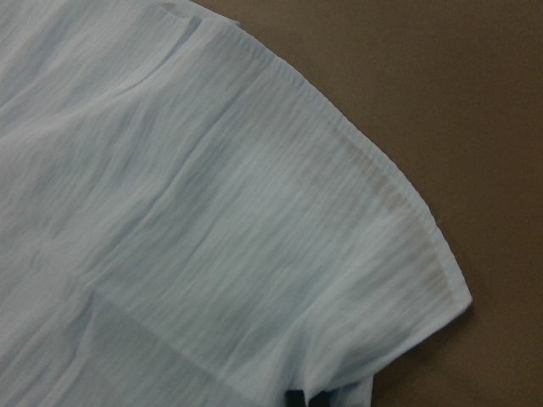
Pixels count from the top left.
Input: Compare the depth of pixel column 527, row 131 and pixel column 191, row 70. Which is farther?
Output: pixel column 191, row 70
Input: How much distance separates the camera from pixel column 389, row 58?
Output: approximately 21.2 centimeters
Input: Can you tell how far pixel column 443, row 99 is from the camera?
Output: approximately 19.7 centimeters
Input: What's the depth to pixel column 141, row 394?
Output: approximately 17.5 centimeters
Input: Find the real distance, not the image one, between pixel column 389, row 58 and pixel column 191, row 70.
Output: approximately 11.5 centimeters
